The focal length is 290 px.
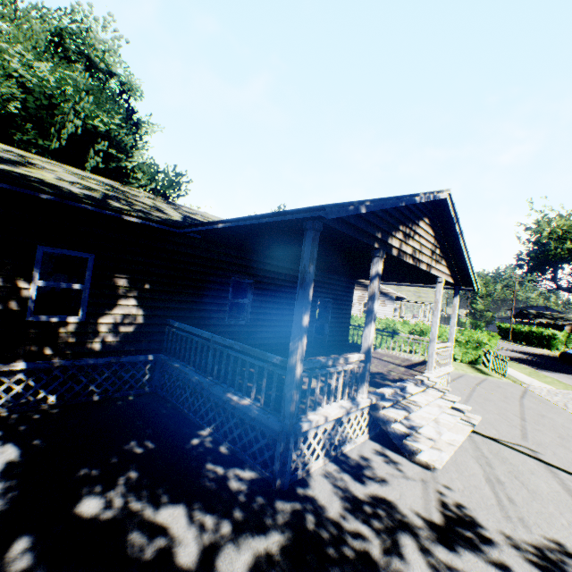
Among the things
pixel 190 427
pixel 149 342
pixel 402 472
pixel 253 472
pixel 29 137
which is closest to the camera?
pixel 253 472

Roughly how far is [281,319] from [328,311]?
342 centimetres

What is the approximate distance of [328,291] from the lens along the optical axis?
13836mm

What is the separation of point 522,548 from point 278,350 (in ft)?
26.3

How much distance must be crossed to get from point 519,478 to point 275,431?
5419mm

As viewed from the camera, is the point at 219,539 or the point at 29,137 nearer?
the point at 219,539

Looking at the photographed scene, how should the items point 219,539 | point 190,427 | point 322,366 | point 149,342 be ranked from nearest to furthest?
1. point 219,539
2. point 190,427
3. point 149,342
4. point 322,366

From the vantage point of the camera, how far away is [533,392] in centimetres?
1395

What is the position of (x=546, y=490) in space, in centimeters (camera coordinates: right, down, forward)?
(520, 407, 570)

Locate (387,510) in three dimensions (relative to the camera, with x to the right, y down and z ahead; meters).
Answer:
(1.61, 3.57, 4.55)

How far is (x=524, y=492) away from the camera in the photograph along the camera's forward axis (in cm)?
554

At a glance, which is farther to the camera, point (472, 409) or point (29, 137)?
point (29, 137)

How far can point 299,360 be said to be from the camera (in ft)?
15.6

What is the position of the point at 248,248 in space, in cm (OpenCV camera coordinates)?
(-116, -119, 894)

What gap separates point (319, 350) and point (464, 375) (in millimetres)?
9475

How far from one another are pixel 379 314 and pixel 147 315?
83.7 feet

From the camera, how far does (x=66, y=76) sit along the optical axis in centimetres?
2169

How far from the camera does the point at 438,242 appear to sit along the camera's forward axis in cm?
959

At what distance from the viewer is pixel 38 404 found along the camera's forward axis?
20.7 feet

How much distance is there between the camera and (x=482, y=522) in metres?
4.56

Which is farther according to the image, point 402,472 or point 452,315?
point 452,315

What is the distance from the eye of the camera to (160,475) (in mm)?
4695

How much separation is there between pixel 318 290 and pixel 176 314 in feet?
22.4
